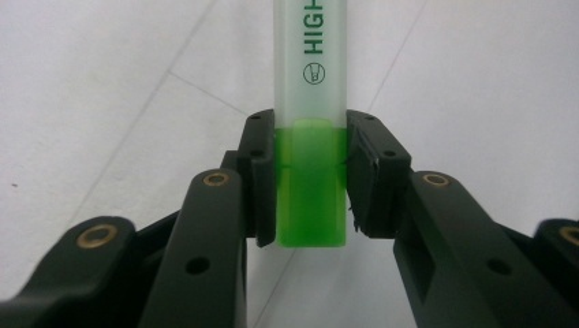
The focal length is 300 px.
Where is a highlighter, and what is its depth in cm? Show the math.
Pixel: (312, 103)
Opposite edges: (275, 123), (346, 123)
Apparent size = 346 - 275 = 71 px
True size ~ 2.2 cm
Distance from the camera = focal length * true size / apparent size = 300 * 2.2 / 71 = 9.3 cm
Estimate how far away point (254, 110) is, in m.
0.138
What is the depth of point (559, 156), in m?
0.138
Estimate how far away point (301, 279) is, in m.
0.128
